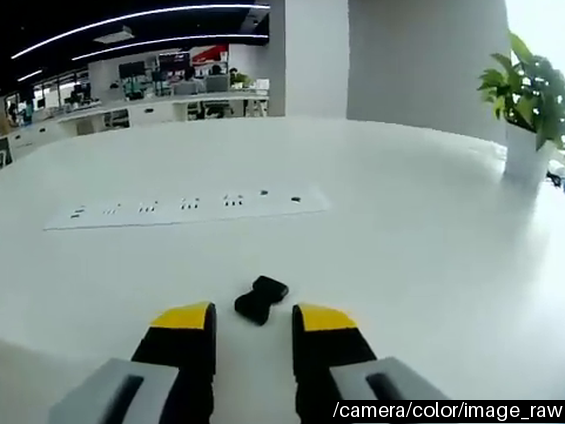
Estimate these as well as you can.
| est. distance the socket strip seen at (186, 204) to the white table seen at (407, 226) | 0.233 metres |
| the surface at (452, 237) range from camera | 0.214 metres |
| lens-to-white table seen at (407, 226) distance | 0.233 metres |
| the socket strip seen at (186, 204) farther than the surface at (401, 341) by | 0.133 metres |
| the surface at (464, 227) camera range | 0.232 metres |
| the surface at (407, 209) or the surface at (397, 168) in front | The surface at (407, 209) |
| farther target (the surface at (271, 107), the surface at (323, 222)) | The surface at (271, 107) |
